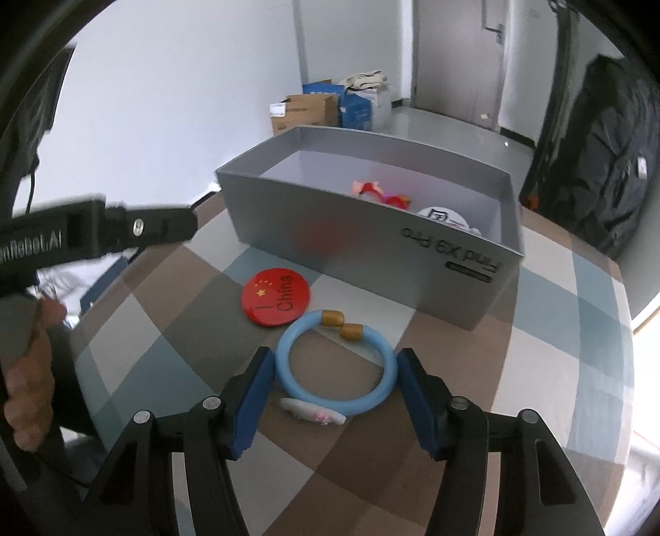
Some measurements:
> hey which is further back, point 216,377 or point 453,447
point 216,377
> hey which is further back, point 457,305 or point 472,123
point 472,123
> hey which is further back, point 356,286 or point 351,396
point 356,286
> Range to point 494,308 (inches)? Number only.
5.5
